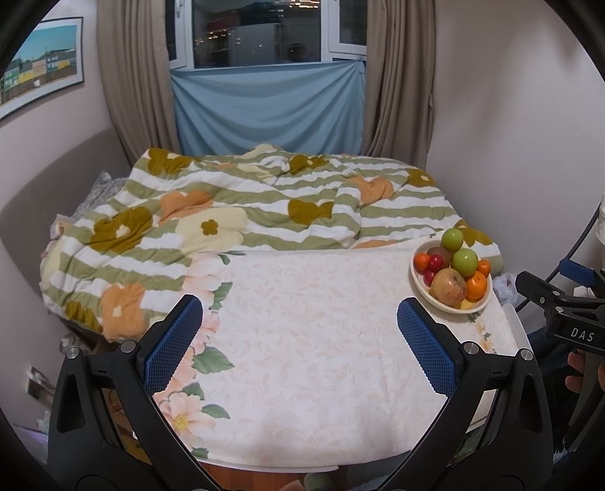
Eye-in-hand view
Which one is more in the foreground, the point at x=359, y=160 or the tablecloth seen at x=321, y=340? the tablecloth seen at x=321, y=340
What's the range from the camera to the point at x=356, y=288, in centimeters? 41.7 centimeters
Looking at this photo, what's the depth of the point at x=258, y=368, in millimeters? 302 millimeters
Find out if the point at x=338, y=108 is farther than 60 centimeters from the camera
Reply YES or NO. YES
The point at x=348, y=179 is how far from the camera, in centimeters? 106.7 centimeters
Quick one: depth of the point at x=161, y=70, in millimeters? 947 millimeters
